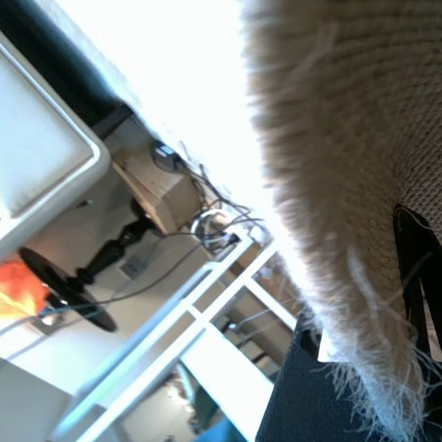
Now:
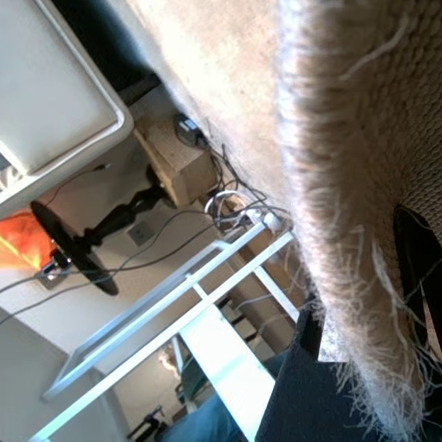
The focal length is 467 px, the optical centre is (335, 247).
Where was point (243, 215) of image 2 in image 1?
[231, 233]
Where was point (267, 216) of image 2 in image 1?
[253, 230]
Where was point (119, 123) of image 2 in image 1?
[95, 157]
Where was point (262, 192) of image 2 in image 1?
[246, 207]
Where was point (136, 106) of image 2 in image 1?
[111, 139]
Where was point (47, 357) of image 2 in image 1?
[49, 399]
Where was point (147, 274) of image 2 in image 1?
[141, 304]
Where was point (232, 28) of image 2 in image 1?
[188, 41]
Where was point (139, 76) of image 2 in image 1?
[110, 108]
